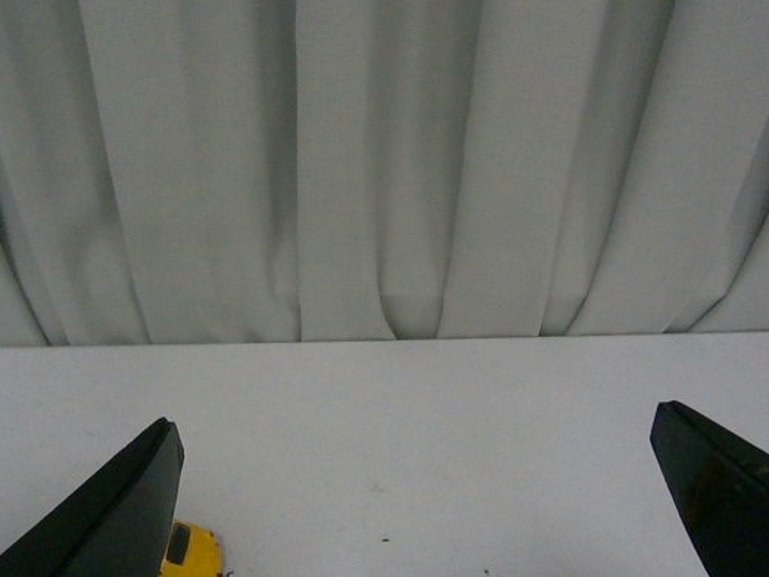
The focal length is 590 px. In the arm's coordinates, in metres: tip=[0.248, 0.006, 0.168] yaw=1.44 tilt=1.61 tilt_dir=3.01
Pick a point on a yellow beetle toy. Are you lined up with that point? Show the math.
Yellow beetle toy: at (187, 564)
Going straight down, the gripper lands: below the picture
Error right in the picture ≈ -0.099 m
Error up in the picture ≈ 0.139 m
Picture right, in the arm's axes = (cos(yaw), sin(yaw)) = (cos(1.44), sin(1.44)) = (0.130, 0.991)
Picture up, in the arm's axes = (-sin(yaw), cos(yaw)) = (-0.991, 0.130)
Move = error right × picture right + error up × picture up = -0.099 × (0.130, 0.991) + 0.139 × (-0.991, 0.130) = (-0.151, -0.080) m
Goal = tip + move = (0.248, 0.006) + (-0.151, -0.080) = (0.097, -0.074) m
Length of the move = √((-0.151)² + (-0.080)²) = 0.171 m
Lined up (within 0.02 m)? 0.171 ≥ 0.02, so no
